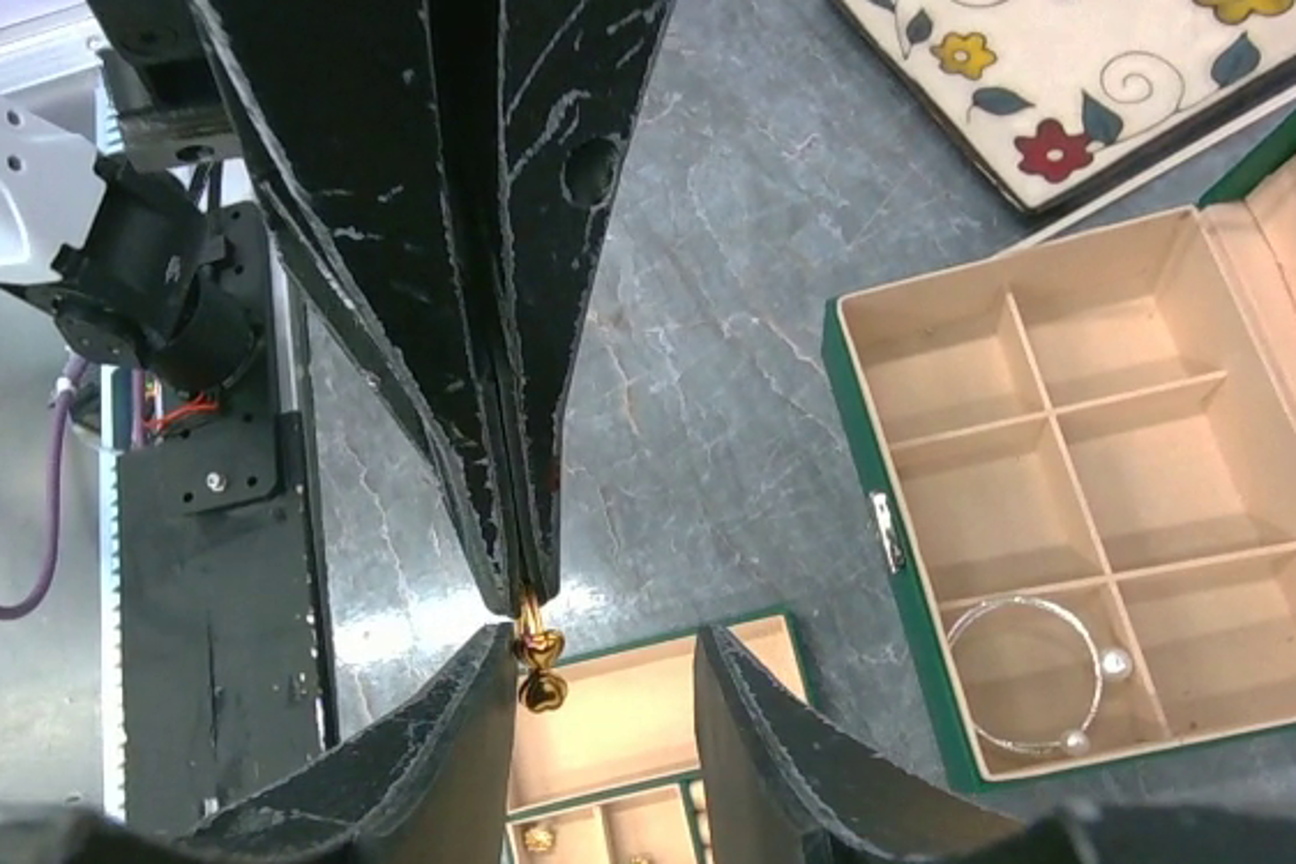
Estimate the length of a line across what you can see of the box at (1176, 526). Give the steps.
Physical span: about 23.4 cm
Edge pixels: (1088, 232), (1238, 734)
Apparent span = sqrt((1238 - 1088)^2 + (734 - 232)^2) = 524 px
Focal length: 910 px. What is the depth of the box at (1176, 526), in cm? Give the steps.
Distance = focal length * physical span / apparent span = 910 * 23.4 / 524 = 40.6 cm
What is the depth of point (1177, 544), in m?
0.418
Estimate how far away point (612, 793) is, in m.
0.416
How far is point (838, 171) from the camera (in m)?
0.506
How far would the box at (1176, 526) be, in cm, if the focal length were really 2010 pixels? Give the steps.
Distance = focal length * physical span / apparent span = 2010 * 23.4 / 524 = 89.8 cm
